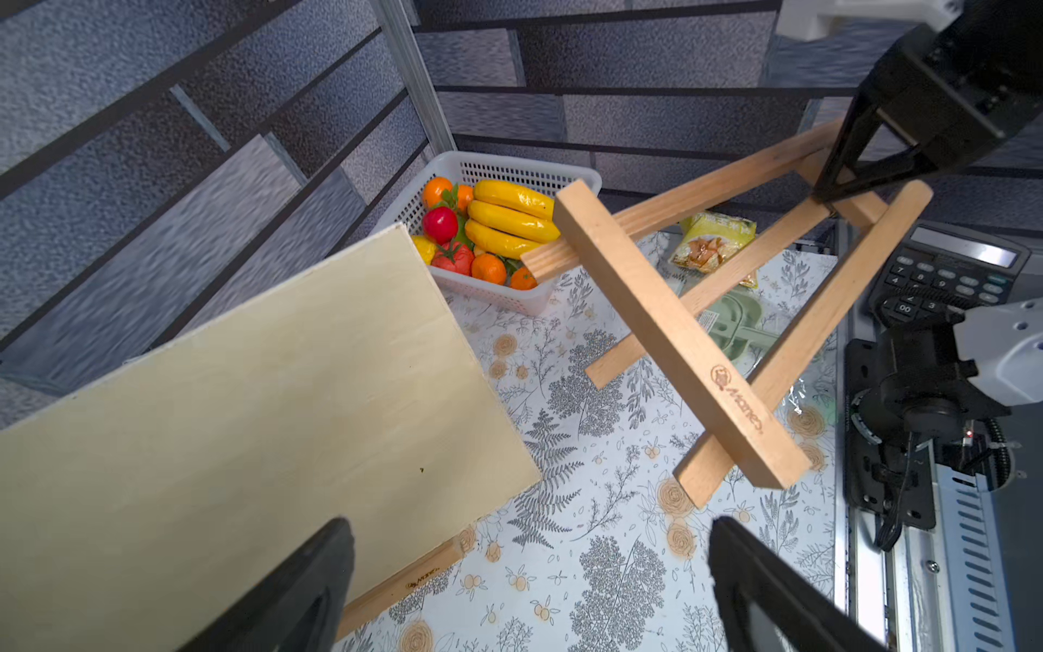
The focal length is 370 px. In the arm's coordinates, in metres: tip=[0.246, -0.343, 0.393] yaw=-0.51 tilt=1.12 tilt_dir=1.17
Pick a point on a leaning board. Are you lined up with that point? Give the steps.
Leaning board: at (254, 422)
Where the gripper would land, going straight down: (608, 595)
Gap right in the image ≈ -0.250 m
Gap up in the image ≈ 0.099 m
Image right, in the arm's axes = (cos(yaw), sin(yaw)) = (cos(-0.51), sin(-0.51)) = (0.873, -0.488)
Image up, in the arm's axes = (-sin(yaw), cos(yaw)) = (0.488, 0.873)
Move = gap right × image right + gap up × image up = -0.250 × (0.873, -0.488) + 0.099 × (0.488, 0.873) = (-0.170, 0.208) m
Goal = tip + move = (0.246, -0.343) + (-0.170, 0.208) = (0.076, -0.135) m
Distance to move = √((-0.170)² + 0.208²) = 0.269 m
Lined up (within 0.02 m)? 0.269 ≥ 0.02, so no
